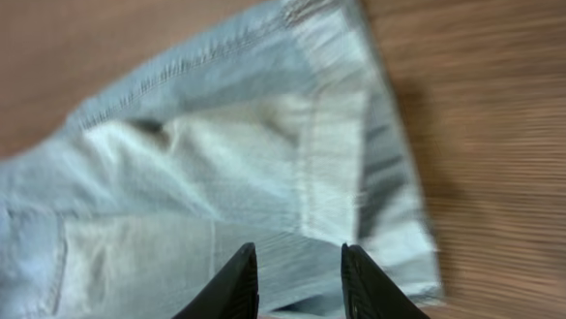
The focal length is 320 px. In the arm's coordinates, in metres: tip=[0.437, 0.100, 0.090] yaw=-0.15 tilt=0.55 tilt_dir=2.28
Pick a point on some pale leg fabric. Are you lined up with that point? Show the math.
Pale leg fabric: pixel (223, 164)
Going straight down, the gripper lands at: (376, 194)
Offset right in the picture ≈ -0.106 m
Offset up in the picture ≈ 0.010 m
Picture right, in the arm's axes = (cos(yaw), sin(yaw)) = (cos(-0.15), sin(-0.15)) = (0.989, -0.149)
Picture up, in the arm's axes = (-sin(yaw), cos(yaw)) = (0.149, 0.989)
Move = offset right × picture right + offset up × picture up = -0.106 × (0.989, -0.149) + 0.010 × (0.149, 0.989) = (-0.103, 0.026) m
Goal = tip + move = (0.437, 0.100) + (-0.103, 0.026) = (0.334, 0.126) m
Length of the move = √((-0.103)² + 0.026²) = 0.106 m
Lined up (within 0.02 m)? 0.106 ≥ 0.02, so no
